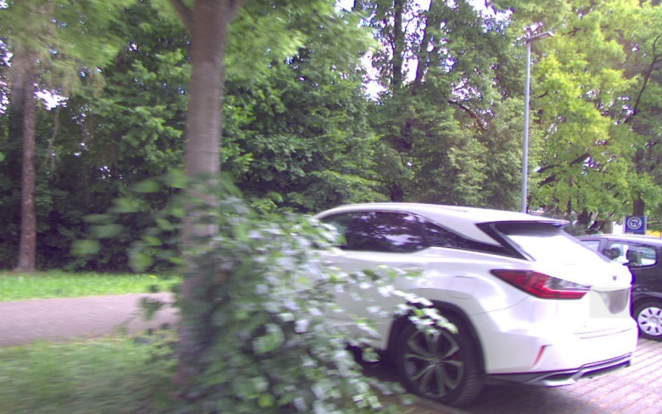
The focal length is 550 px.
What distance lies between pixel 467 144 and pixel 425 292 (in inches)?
574

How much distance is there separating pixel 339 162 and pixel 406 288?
11.5 meters

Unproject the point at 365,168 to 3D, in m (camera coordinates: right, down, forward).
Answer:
(0.96, -1.07, 16.54)

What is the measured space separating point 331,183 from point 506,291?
1095cm

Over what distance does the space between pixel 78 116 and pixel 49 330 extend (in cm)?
992

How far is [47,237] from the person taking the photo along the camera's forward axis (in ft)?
50.9

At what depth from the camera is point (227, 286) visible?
3544 millimetres

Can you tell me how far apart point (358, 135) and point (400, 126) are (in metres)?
2.10

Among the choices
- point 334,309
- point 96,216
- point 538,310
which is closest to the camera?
point 96,216

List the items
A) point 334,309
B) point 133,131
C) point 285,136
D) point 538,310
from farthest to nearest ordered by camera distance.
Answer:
point 285,136 → point 133,131 → point 334,309 → point 538,310

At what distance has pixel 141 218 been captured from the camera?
14.8 metres

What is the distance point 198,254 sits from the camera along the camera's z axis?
355 centimetres

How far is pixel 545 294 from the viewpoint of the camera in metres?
4.26

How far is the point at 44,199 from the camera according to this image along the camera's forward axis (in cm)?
1390

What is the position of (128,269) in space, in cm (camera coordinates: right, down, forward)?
(-591, 175, 1540)

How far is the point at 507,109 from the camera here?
19115 mm

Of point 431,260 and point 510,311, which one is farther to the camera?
point 431,260

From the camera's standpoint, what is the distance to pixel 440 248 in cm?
487

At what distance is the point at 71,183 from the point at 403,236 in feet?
43.4

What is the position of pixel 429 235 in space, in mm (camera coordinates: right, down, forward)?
(838, 247, 4968)

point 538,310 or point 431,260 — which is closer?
point 538,310

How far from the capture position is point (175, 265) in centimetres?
358
